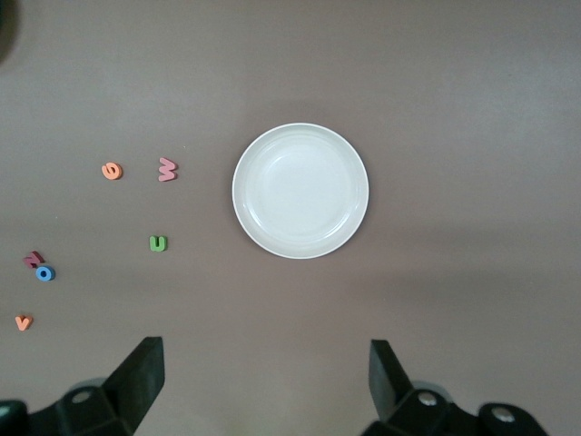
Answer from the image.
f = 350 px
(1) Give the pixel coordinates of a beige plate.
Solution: 300,192
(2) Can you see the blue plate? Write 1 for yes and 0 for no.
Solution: 0
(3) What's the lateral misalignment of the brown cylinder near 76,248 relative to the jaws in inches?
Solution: Not in this picture.
